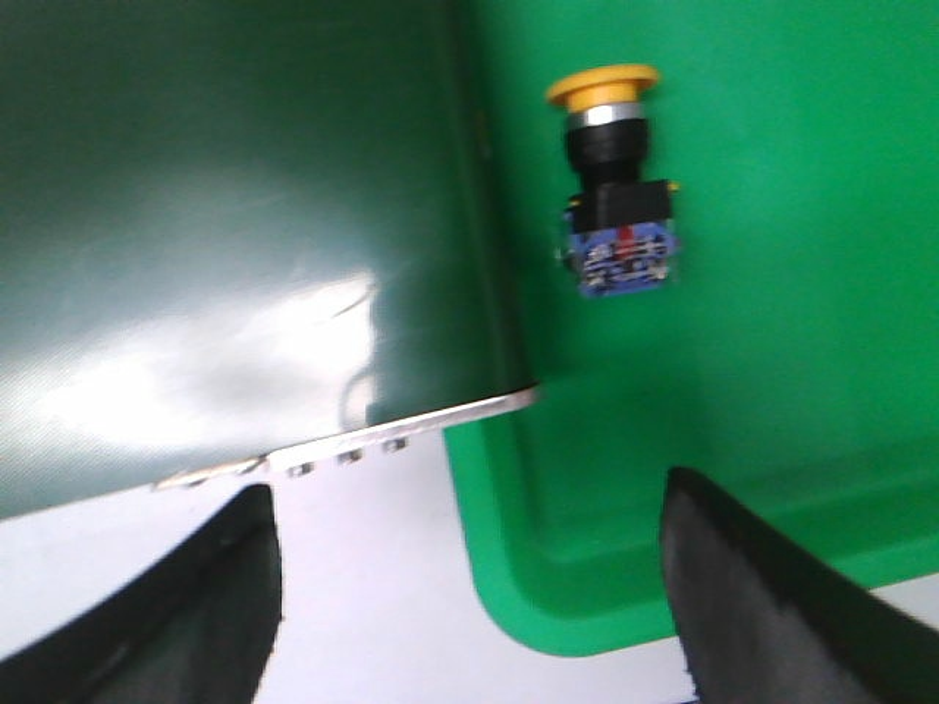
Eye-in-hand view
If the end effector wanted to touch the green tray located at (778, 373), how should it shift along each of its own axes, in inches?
right by 4.5 inches; down by 1.5 inches; forward by 6.1 inches
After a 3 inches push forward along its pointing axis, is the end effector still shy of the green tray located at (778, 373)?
yep
